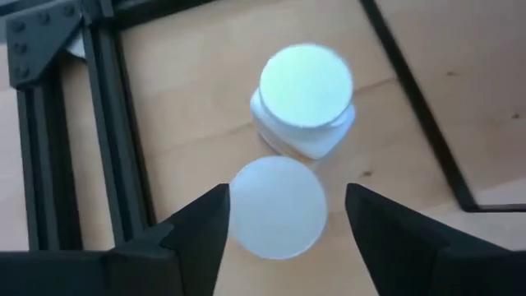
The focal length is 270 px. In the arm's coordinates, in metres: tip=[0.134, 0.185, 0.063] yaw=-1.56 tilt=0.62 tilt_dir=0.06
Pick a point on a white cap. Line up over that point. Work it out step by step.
White cap: pixel (279, 206)
Where the gripper would land: (289, 198)
Gap right in the picture ≈ -0.004 m
Gap up in the picture ≈ -0.003 m
Picture right, in the arm's axes = (cos(yaw), sin(yaw)) = (cos(-1.56), sin(-1.56)) = (0.011, -1.000)
Picture up, in the arm's axes = (-sin(yaw), cos(yaw)) = (1.000, 0.011)
Move = gap right × picture right + gap up × picture up = -0.004 × (0.011, -1.000) + (-0.003) × (1.000, 0.011) = (-0.003, 0.004) m
Goal = tip + move = (0.134, 0.185) + (-0.003, 0.004) = (0.131, 0.189) m
Length of the move = √((-0.003)² + 0.004²) = 0.005 m
Lined up to begin with (within 0.02 m)? 0.005 < 0.02, so yes
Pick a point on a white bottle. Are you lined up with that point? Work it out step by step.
White bottle: pixel (306, 91)
Where the gripper would land: (289, 198)
Gap right in the picture ≈ 0.008 m
Gap up in the picture ≈ 0.043 m
Picture right, in the arm's axes = (cos(yaw), sin(yaw)) = (cos(-1.56), sin(-1.56)) = (0.011, -1.000)
Picture up, in the arm's axes = (-sin(yaw), cos(yaw)) = (1.000, 0.011)
Move = gap right × picture right + gap up × picture up = 0.008 × (0.011, -1.000) + 0.043 × (1.000, 0.011) = (0.043, -0.008) m
Goal = tip + move = (0.134, 0.185) + (0.043, -0.008) = (0.177, 0.177) m
Length of the move = √(0.043² + (-0.008)²) = 0.044 m
Lined up (within 0.02 m)? 0.044 ≥ 0.02, so no
